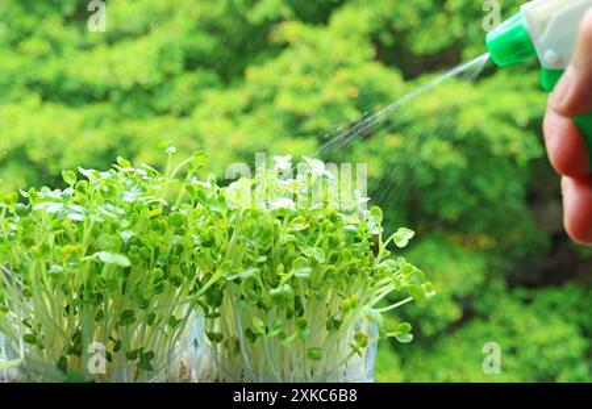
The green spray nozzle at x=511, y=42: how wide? ~2.2 centimetres
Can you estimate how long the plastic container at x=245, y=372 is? ~8.7 centimetres
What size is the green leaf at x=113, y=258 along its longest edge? ~1.5 centimetres
